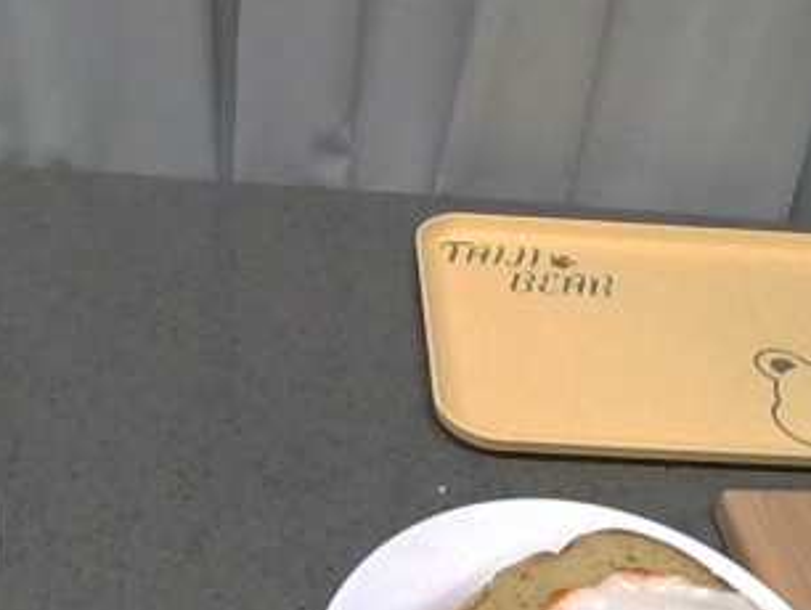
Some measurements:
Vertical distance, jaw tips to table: 0.27 meters
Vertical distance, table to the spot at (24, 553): 0.00 meters
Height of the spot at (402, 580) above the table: 0.03 meters
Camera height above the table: 0.34 meters
